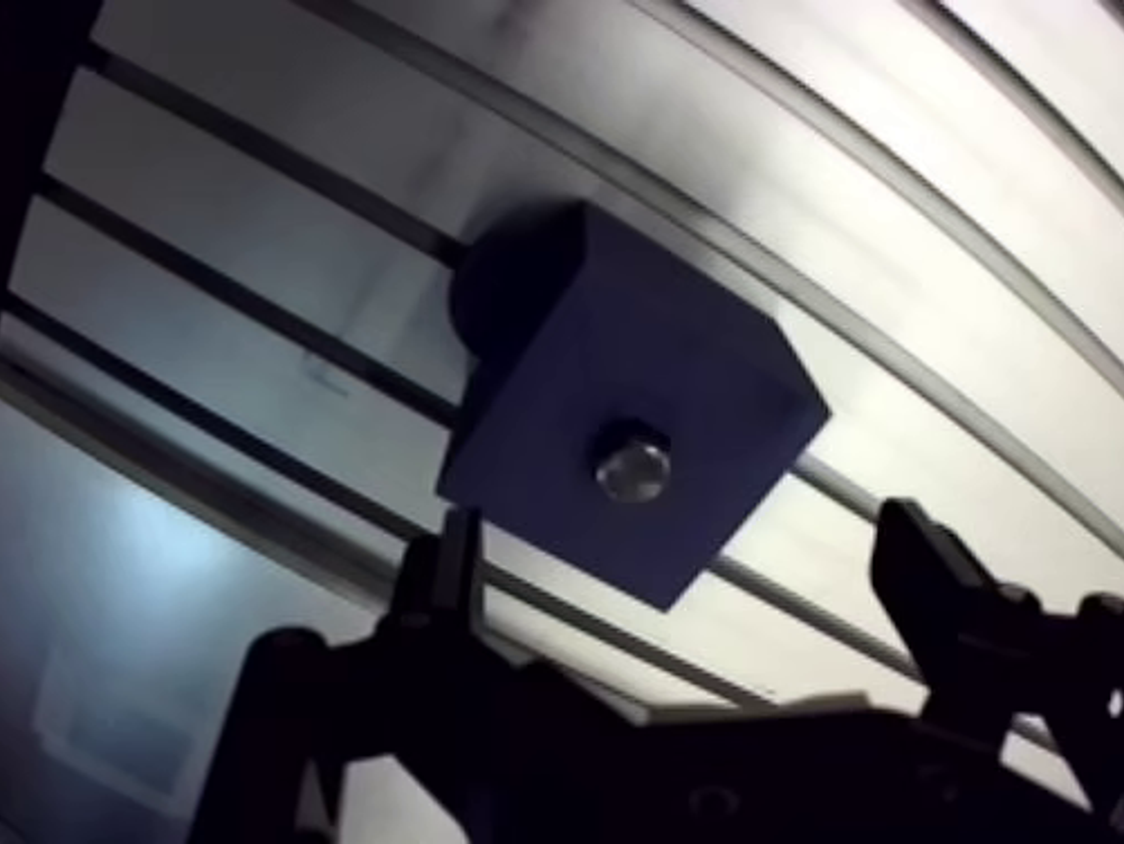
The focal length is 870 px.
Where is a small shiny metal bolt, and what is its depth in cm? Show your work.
Position in the image: (633, 470)
Edge pixels: (607, 492), (665, 451)
Size in pixels = √((665 - 607)² + (492 - 451)²) = 71 px
Physical size ≈ 1.8 cm
Depth = focal length · physical size / size in pixels = 870 · 1.8 / 71 = 22.1 cm
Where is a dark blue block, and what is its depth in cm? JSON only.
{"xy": [618, 346], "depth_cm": 20.4}
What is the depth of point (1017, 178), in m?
0.243
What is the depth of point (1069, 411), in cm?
27.9
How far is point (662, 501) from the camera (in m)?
0.222
